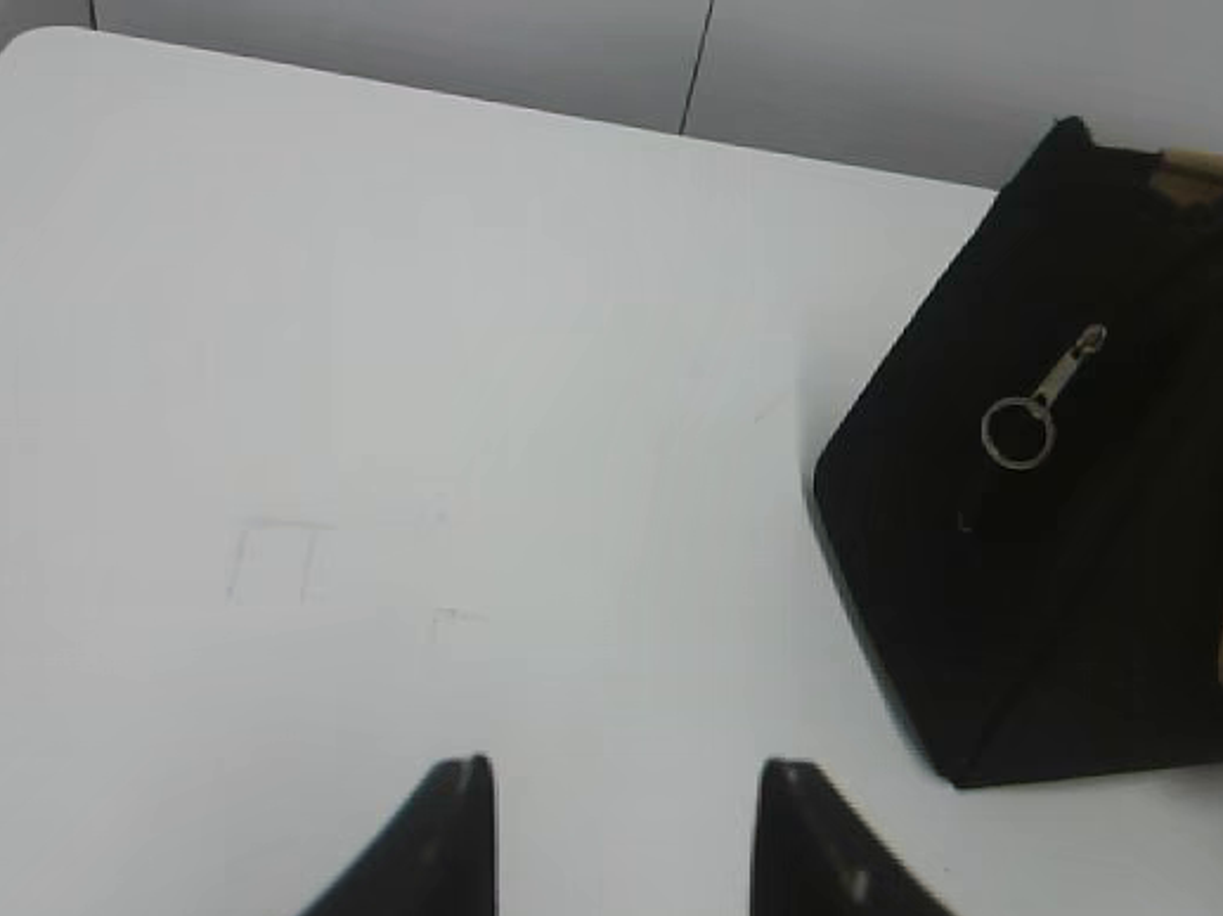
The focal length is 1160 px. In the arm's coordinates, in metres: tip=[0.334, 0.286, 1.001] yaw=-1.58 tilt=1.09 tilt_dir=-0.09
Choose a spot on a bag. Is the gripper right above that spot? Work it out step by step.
Bag: pixel (1101, 595)
Going straight down, the gripper lands: below the image
Error right in the image ≈ 0.180 m
Error up in the image ≈ 0.178 m
Image right, in the arm's axes = (cos(yaw), sin(yaw)) = (cos(-1.58), sin(-1.58)) = (-0.009, -1.000)
Image up, in the arm's axes = (-sin(yaw), cos(yaw)) = (1.000, -0.009)
Move = error right · image right + error up · image up = 0.180 · (-0.009, -1.000) + 0.178 · (1.000, -0.009) = (0.176, -0.182) m
New position = tip + move = (0.334, 0.286) + (0.176, -0.182) = (0.510, 0.104) m
Length of the move = √(0.176² + (-0.182)²) = 0.253 m
Lined up (within 0.02 m)? 0.253 ≥ 0.02, so no
